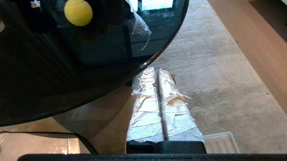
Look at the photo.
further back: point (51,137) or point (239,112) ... point (239,112)
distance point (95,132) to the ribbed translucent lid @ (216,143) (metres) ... 0.55
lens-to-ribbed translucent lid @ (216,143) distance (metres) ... 0.64
